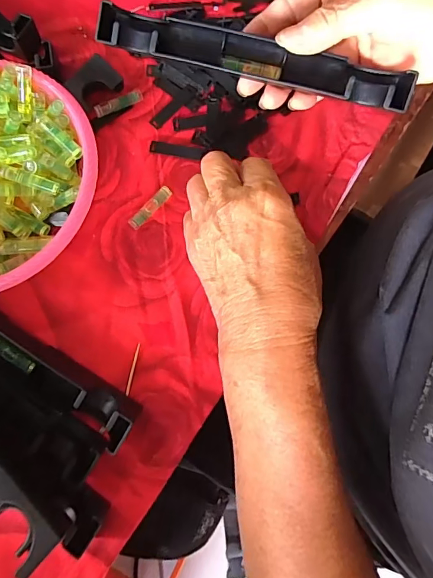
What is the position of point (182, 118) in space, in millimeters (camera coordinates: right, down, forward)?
(-29, -143, 336)

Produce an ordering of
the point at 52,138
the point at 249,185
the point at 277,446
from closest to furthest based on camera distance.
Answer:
the point at 277,446, the point at 249,185, the point at 52,138

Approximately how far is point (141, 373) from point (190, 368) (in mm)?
36

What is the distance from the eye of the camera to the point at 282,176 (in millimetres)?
332

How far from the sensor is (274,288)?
0.793 ft

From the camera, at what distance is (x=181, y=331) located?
12.43 inches

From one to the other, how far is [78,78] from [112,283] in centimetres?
16.2

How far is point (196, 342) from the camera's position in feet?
1.038

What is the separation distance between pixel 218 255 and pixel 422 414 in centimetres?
13.5

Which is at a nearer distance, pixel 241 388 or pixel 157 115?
pixel 241 388

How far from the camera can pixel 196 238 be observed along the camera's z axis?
27.1 centimetres

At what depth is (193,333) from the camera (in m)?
0.318

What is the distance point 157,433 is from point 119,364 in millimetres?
53

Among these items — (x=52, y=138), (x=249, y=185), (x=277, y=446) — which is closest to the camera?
(x=277, y=446)

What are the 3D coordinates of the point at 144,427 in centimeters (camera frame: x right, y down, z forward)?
(-5.1, 9.2, 30.5)

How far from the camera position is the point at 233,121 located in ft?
1.110

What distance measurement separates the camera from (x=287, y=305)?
0.239m

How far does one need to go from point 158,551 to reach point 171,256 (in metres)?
0.492

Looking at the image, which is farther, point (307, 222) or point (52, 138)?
point (307, 222)

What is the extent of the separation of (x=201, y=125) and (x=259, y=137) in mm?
49

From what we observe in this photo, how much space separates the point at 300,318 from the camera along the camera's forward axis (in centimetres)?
23.9

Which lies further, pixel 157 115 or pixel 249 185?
pixel 157 115

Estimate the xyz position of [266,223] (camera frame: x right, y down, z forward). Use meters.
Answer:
(0.029, -0.040, 0.250)
